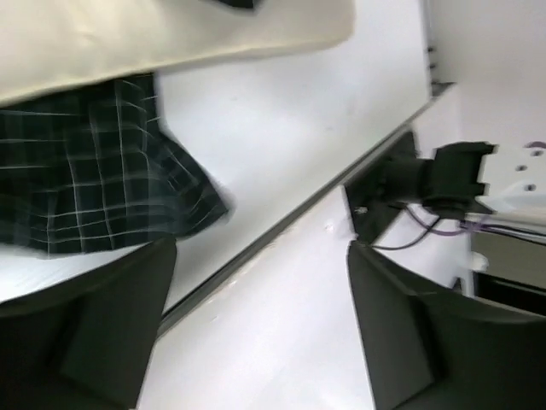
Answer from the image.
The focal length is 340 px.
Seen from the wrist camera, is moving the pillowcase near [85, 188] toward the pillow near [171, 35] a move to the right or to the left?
right

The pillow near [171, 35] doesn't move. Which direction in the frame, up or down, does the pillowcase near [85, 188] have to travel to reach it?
up

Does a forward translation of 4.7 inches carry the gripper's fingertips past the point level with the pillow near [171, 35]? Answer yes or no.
no

